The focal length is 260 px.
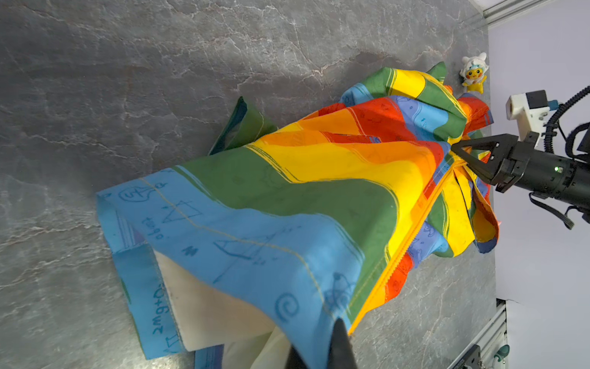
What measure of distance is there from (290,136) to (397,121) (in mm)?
129

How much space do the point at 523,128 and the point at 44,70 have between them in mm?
538

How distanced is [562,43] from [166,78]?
81.7cm

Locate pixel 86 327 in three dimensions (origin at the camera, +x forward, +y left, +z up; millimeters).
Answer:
(173, 132, -85)

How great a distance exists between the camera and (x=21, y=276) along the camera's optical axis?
6.23 inches

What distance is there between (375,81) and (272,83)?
0.394 feet

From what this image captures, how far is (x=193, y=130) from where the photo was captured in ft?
0.698

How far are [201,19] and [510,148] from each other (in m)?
0.411

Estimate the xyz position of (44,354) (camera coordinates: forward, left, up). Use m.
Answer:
(0.162, 0.147, -0.094)

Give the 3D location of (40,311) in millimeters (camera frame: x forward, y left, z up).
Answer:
(162, 149, -70)

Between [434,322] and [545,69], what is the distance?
0.609m

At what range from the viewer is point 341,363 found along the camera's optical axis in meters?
0.070

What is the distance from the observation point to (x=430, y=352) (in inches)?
16.37

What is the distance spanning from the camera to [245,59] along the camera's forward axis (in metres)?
0.240

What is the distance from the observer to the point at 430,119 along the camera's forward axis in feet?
0.976

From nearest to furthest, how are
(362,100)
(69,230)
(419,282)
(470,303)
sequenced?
(69,230)
(362,100)
(419,282)
(470,303)

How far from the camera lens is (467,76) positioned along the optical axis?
1.612 ft

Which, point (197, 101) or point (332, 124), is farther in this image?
point (332, 124)

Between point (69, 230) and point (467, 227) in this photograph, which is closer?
point (69, 230)

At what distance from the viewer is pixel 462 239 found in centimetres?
40.3

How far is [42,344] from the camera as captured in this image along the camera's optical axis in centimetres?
16.2

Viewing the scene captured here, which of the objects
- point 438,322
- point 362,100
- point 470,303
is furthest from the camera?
point 470,303

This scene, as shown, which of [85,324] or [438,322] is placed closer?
[85,324]
